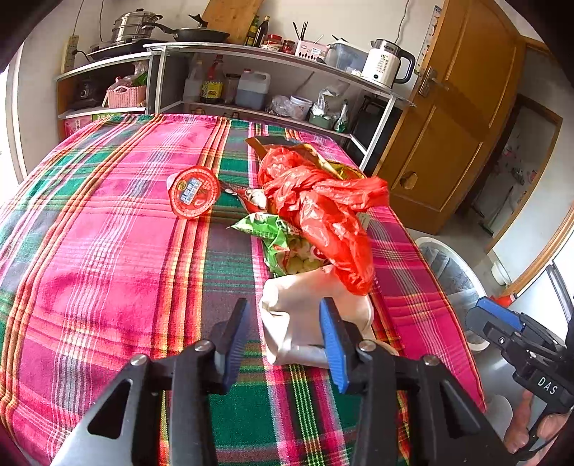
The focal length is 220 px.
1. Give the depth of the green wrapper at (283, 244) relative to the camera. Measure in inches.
approx. 5 inches
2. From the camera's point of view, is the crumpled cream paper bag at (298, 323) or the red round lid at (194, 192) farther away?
the red round lid
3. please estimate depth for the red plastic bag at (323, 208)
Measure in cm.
approx. 13 centimetres
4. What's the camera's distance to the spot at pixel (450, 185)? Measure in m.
approx. 1.10 metres
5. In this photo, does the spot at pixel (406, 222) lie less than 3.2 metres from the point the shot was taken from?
yep
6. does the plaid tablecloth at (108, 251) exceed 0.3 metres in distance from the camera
nope
